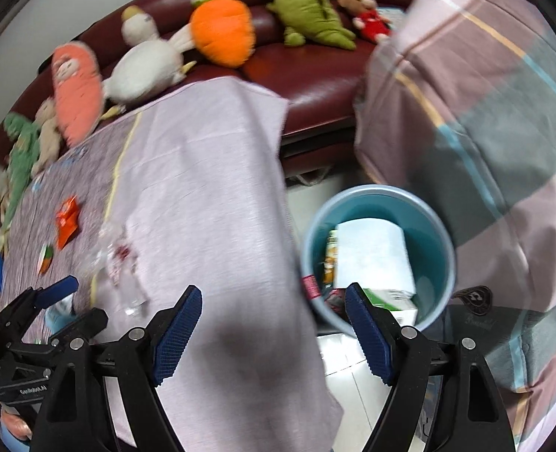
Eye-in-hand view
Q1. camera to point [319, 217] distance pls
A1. Its depth is about 12.9 in.

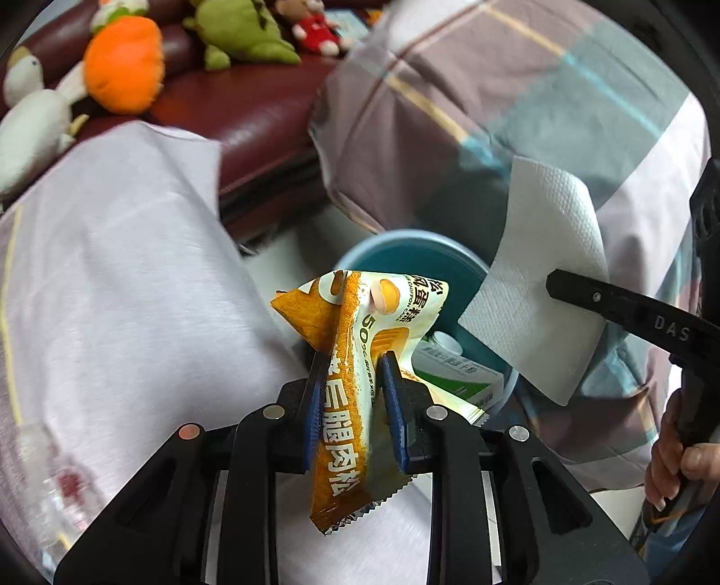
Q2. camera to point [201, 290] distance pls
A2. Its depth is about 6.9 in.

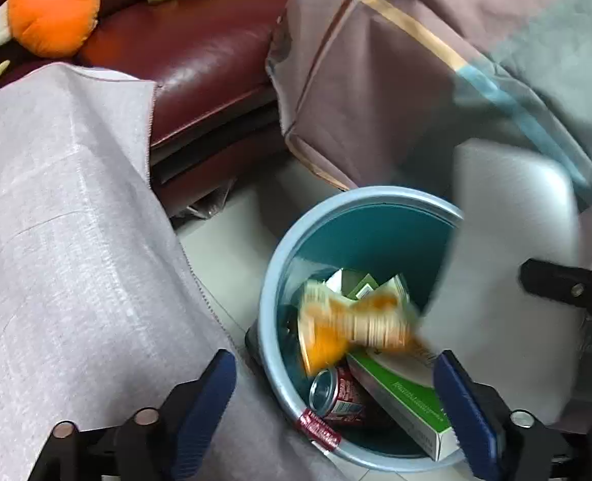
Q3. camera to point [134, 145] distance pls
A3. Its depth is about 13.8 in.

